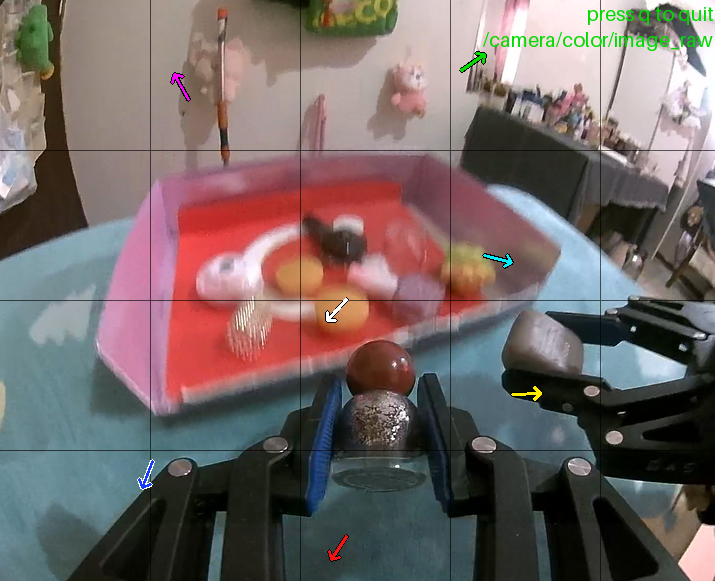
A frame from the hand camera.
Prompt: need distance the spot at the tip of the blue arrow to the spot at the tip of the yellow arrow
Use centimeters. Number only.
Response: 21.8

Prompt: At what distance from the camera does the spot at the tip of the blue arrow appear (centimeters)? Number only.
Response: 12.5

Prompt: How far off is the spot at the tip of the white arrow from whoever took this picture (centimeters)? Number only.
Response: 21.0

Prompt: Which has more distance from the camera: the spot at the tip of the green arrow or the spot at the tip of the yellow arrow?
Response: spot at the tip of the green arrow

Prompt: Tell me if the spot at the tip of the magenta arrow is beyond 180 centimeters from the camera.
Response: no

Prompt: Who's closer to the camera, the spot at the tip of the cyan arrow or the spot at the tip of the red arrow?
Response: spot at the tip of the red arrow

